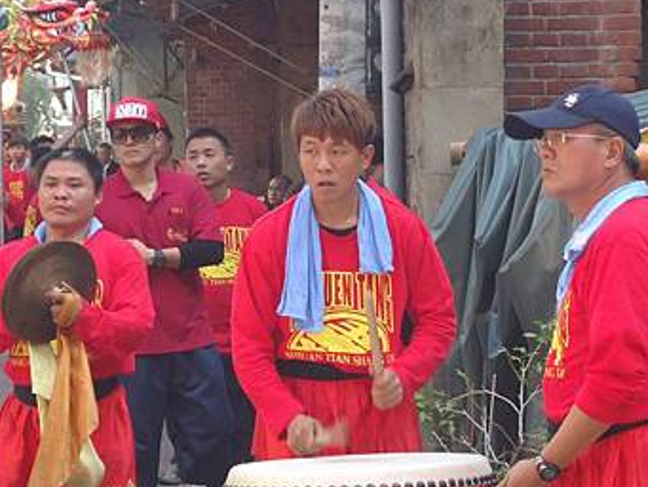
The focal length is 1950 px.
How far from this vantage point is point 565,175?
15.2 feet

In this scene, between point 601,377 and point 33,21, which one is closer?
point 601,377

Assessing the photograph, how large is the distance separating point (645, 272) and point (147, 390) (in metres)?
4.23

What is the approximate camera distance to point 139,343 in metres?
6.33

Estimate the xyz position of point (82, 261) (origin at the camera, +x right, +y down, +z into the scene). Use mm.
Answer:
(-754, 57, 6089)

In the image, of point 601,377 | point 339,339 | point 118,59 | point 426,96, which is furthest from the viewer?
point 118,59

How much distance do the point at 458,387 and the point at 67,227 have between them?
251 cm

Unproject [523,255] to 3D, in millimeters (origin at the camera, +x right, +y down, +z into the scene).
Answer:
(792, 49, 7724)

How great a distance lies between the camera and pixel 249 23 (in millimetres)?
22720

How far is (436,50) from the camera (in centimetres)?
1026

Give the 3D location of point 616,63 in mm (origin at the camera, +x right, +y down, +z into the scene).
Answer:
(1597, -979, 10647)

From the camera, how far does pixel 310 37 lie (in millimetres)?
20810

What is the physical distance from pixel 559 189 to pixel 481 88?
18.7 feet

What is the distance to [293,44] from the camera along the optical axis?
21.2 m

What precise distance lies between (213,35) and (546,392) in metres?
18.1

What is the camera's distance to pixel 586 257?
4.51 metres

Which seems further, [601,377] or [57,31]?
[57,31]

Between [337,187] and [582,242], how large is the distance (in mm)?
1050

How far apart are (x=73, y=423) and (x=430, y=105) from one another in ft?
15.1

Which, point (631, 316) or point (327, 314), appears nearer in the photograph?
point (631, 316)

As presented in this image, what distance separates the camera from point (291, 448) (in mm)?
5250

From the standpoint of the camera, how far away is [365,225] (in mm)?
5516

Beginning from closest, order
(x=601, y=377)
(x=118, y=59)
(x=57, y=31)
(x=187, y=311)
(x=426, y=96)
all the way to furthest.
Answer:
(x=601, y=377) → (x=187, y=311) → (x=426, y=96) → (x=57, y=31) → (x=118, y=59)
